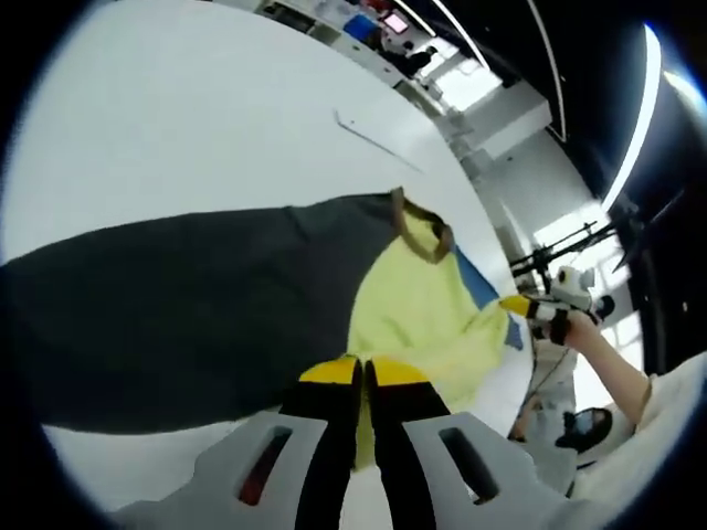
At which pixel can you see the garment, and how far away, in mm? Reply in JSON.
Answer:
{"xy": [409, 299], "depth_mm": 229}

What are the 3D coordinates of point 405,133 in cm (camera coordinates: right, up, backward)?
(11.0, 32.4, -53.2)

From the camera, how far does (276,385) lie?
114 mm

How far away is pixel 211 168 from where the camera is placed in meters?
0.14

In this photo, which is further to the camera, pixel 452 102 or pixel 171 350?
pixel 452 102

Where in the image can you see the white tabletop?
(165, 99)

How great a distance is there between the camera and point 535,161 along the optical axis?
11.378ft

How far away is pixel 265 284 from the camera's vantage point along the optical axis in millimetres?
137

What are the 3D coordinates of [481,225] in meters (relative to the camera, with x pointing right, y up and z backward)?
(0.364, 0.104, -0.653)

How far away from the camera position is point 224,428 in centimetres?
8.4

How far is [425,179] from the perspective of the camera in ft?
1.49

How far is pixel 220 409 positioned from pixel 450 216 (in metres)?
0.48

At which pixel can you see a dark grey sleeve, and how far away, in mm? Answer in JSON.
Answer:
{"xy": [165, 309], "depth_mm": 88}

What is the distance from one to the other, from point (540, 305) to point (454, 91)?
5.73 metres

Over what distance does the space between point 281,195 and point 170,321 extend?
5.16 inches

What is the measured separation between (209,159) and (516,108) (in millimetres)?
4663

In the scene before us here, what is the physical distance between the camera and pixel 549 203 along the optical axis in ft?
10.93

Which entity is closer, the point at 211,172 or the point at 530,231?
the point at 211,172

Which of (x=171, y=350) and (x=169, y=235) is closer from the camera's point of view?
(x=171, y=350)

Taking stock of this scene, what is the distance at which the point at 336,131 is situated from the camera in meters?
0.29
